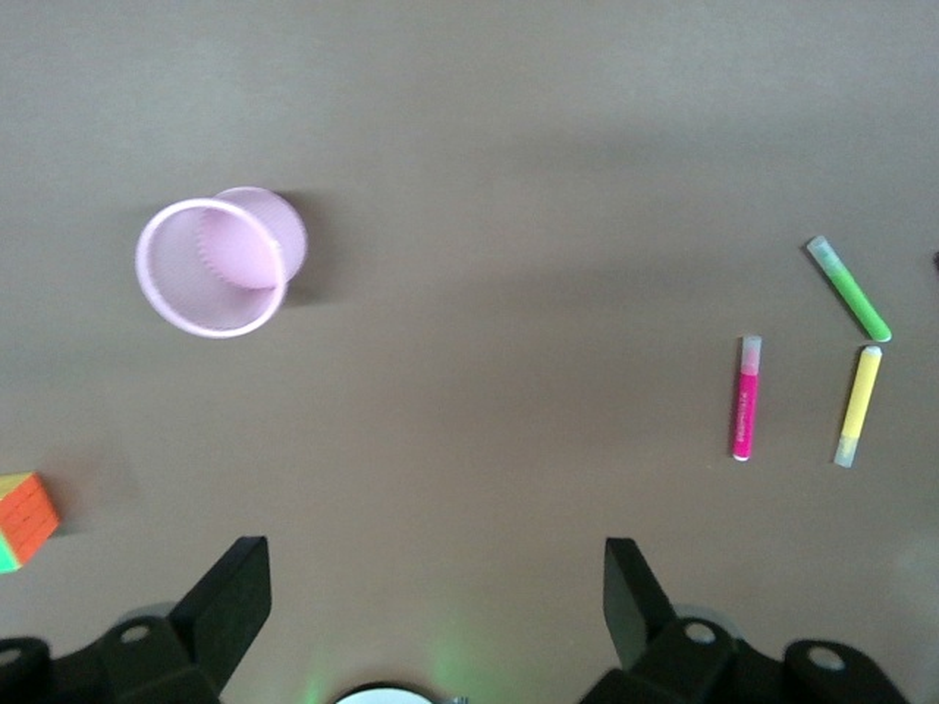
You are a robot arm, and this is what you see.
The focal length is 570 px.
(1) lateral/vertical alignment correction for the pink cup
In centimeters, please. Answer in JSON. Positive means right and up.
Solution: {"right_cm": -18.8, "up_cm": 11.6}
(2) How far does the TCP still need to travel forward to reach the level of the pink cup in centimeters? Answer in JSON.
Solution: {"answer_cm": 28.9}
